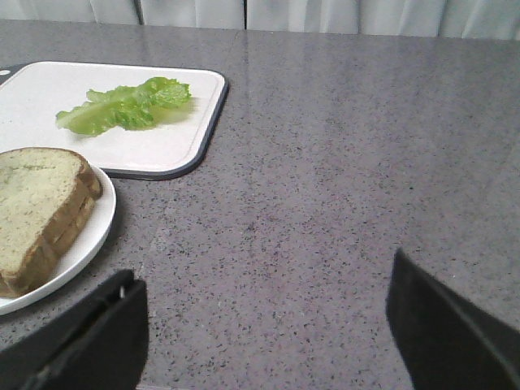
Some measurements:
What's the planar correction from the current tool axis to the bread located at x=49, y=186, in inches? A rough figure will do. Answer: 7 to the left; 2 down
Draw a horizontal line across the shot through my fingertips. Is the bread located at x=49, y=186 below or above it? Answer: above
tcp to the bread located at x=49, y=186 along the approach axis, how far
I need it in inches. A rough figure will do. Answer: 9
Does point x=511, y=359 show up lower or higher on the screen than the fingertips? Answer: lower
